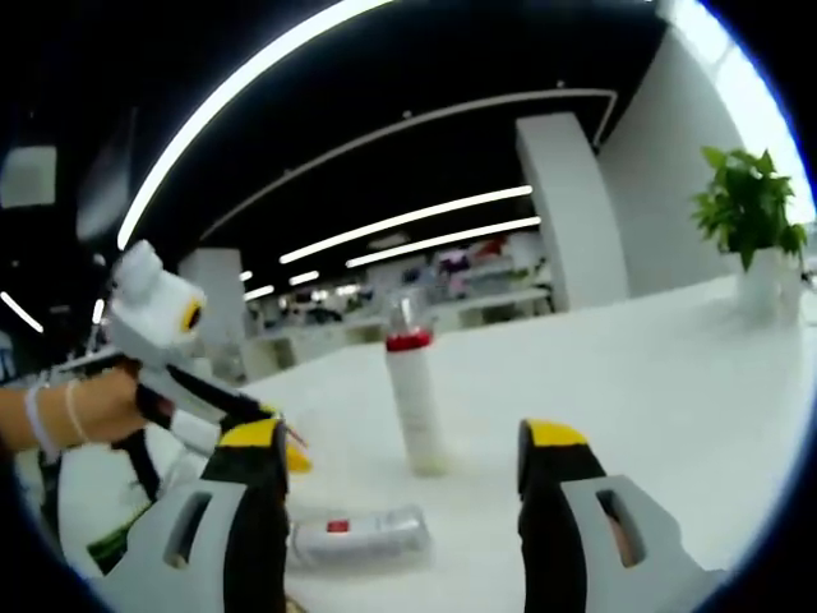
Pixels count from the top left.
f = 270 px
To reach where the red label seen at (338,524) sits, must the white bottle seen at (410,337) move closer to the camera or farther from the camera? closer
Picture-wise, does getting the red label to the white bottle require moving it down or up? up
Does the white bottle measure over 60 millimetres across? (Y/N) N
